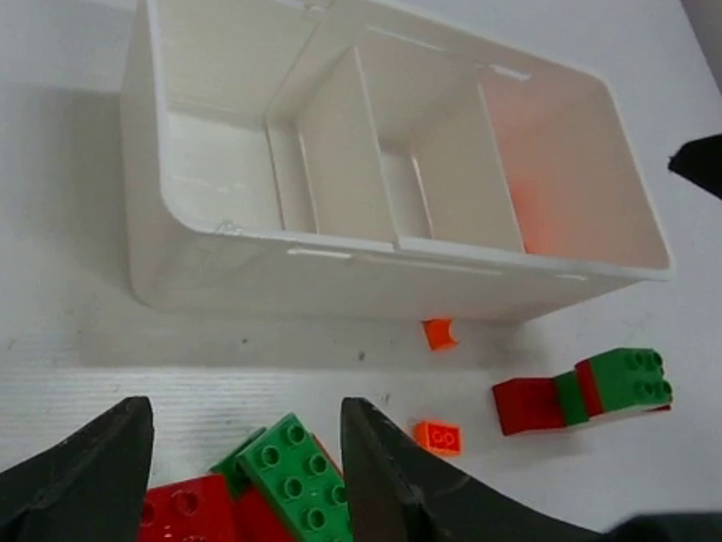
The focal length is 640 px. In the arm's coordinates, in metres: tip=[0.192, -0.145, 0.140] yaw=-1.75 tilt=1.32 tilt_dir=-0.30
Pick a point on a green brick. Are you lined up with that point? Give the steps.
Green brick: pixel (566, 384)
Spot straight below the gripper: (121, 501)
Offset right in the picture ≈ 0.247 m
Offset up in the picture ≈ 0.079 m
Picture right, in the arm's axes = (cos(yaw), sin(yaw)) = (cos(-1.75), sin(-1.75)) = (-0.178, -0.984)
Picture up, in the arm's axes = (-sin(yaw), cos(yaw)) = (0.984, -0.178)
Move = offset right × picture right + offset up × picture up = 0.247 × (-0.178, -0.984) + 0.079 × (0.984, -0.178) = (0.034, -0.257) m
Target = tip + move = (0.192, -0.145) + (0.034, -0.257) = (0.226, -0.402) m
Distance to move = √(0.034² + (-0.257)²) = 0.259 m
Lined up (within 0.02 m)? 0.259 ≥ 0.02, so no
